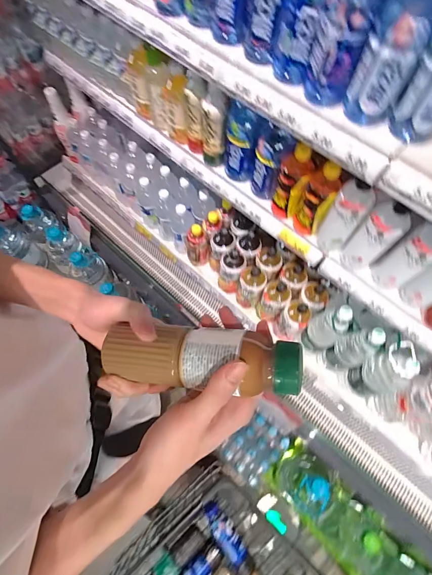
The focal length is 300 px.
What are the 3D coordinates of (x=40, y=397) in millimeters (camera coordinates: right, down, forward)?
(-173, 108, 299)

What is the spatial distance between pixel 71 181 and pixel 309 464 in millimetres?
1507

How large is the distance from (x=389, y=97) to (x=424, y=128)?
7.1 centimetres

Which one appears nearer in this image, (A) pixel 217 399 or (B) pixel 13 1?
(A) pixel 217 399

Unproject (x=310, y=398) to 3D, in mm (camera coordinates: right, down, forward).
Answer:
(318, 374, 1018)

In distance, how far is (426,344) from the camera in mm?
669

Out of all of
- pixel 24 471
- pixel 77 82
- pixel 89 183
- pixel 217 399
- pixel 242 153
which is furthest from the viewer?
pixel 89 183

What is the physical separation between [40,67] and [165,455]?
1.394 metres

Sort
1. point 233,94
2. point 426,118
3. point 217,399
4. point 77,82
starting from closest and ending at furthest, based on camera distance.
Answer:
point 217,399, point 426,118, point 233,94, point 77,82

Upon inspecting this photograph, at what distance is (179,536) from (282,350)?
76.3cm

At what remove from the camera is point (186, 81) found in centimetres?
68.9

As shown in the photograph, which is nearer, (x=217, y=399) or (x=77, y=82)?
(x=217, y=399)

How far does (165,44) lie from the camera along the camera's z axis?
59.4 centimetres

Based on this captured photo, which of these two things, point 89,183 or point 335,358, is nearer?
point 335,358

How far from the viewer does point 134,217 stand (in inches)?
46.99

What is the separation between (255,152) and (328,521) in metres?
1.180

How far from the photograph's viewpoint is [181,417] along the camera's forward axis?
22.5cm

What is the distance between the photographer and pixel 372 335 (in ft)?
2.402

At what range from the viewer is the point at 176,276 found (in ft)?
3.977

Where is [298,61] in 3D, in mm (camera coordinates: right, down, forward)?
(134, -366, 492)

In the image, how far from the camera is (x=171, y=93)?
2.426 ft

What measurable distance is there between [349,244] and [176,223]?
1.836 feet

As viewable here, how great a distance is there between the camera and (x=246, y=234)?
3.303 ft
